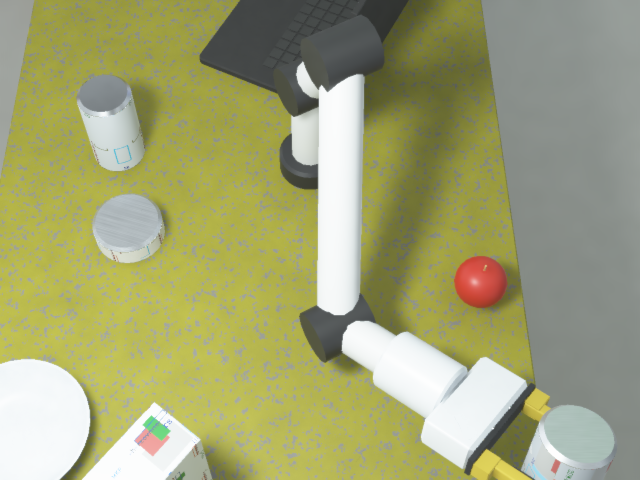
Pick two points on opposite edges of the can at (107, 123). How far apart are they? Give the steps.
True span ≈ 6.2 cm
Opposite edges: (87, 131), (136, 114)
Apparent span = √((136 − 87)² + (131 − 114)²) = 52 px
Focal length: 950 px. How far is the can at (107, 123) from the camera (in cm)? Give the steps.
Depth = focal length × true span ÷ apparent span = 950 × 6.2 ÷ 52 = 113.3 cm
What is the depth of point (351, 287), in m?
1.013
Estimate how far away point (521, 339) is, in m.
1.119
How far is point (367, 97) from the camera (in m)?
1.305
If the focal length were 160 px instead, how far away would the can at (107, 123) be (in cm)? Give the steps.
Depth = focal length × true span ÷ apparent span = 160 × 6.2 ÷ 52 = 19.1 cm
